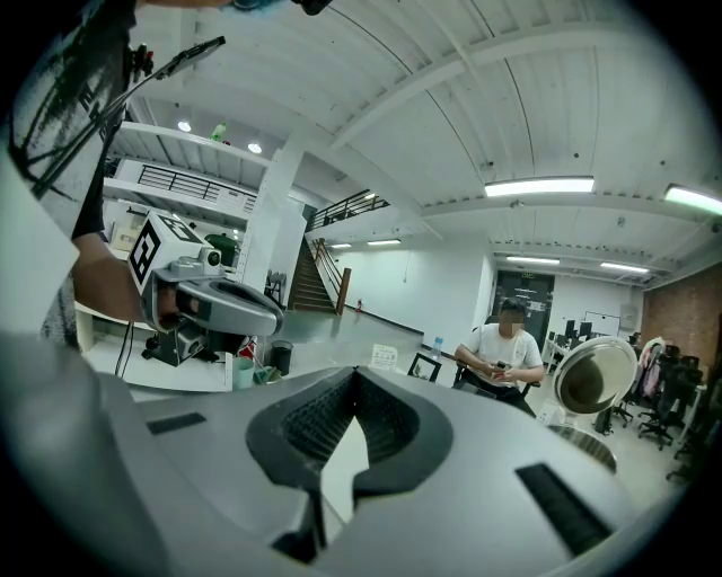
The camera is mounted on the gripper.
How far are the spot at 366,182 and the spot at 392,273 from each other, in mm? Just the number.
3065

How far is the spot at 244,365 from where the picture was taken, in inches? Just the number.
49.3

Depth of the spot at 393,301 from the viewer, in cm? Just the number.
475.6

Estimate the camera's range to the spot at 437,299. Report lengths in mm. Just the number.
3815

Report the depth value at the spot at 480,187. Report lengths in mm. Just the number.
1976

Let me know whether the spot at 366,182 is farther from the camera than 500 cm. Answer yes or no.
no

